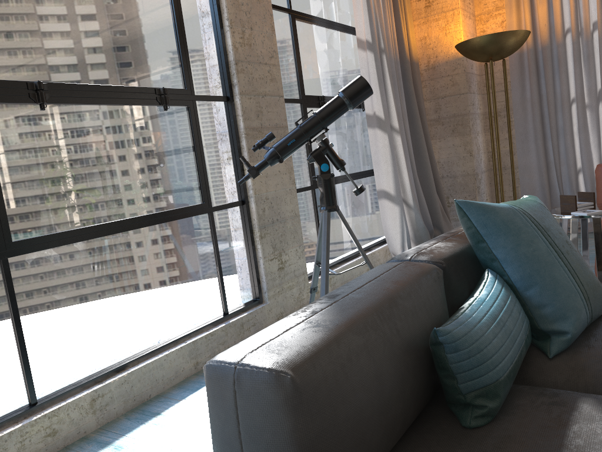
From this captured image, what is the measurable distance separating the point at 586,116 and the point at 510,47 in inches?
44.3

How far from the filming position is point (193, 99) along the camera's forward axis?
2.87 m

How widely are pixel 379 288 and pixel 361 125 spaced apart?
3.41 m

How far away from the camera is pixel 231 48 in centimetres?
306

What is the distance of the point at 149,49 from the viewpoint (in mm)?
2641

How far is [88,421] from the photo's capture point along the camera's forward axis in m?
2.21

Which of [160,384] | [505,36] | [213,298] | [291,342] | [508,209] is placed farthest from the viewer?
[505,36]

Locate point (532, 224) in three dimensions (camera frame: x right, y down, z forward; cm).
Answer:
(72, 0, 163)

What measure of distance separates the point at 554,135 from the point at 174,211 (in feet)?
12.8

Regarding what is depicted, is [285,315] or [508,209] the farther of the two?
[285,315]

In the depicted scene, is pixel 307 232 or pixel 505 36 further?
pixel 505 36

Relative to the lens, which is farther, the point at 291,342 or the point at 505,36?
the point at 505,36

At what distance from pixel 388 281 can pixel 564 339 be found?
569mm

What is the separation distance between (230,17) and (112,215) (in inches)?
55.4

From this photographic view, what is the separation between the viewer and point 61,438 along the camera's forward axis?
2104mm

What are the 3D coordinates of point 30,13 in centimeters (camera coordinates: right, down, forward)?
(-111, -87, 214)

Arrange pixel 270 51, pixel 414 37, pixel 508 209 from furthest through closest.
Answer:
1. pixel 414 37
2. pixel 270 51
3. pixel 508 209

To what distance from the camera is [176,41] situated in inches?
110

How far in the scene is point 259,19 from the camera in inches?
129

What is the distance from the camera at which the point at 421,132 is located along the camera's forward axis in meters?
4.73

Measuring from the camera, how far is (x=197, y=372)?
272 cm

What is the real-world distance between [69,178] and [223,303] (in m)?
1.14

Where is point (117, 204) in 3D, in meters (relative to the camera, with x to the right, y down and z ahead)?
(-0.86, -0.10, 2.45)
